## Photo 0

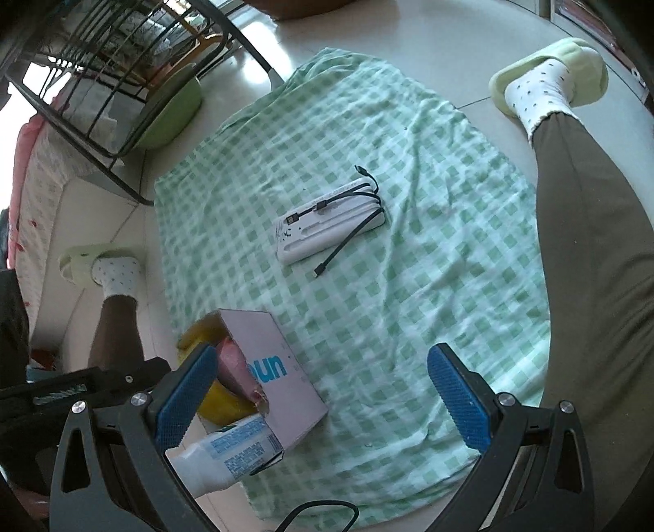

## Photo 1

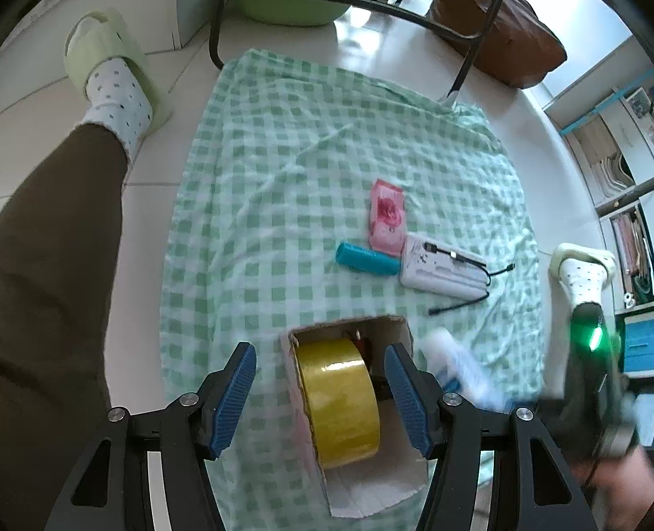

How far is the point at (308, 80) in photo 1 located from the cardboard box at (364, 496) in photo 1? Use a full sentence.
As the crow flies, the point at (308, 80) in photo 1 to the cardboard box at (364, 496) in photo 1 is 519 mm.
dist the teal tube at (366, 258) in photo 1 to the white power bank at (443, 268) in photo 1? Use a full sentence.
As the crow flies, the teal tube at (366, 258) in photo 1 to the white power bank at (443, 268) in photo 1 is 107 mm.
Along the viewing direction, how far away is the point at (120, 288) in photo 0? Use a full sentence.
The depth of the point at (120, 288) in photo 0 is 377 mm.
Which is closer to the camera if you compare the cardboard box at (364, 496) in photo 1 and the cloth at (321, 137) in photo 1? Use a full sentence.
For the cardboard box at (364, 496) in photo 1 versus the cloth at (321, 137) in photo 1, closer to the camera is the cardboard box.
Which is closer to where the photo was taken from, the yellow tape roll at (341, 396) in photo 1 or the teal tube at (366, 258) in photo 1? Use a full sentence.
The nearer to the camera, of the yellow tape roll at (341, 396) in photo 1 and the teal tube at (366, 258) in photo 1, is the yellow tape roll.
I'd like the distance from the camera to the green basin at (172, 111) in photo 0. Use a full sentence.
As far as I can tell, the green basin at (172, 111) in photo 0 is 484 mm from the camera.
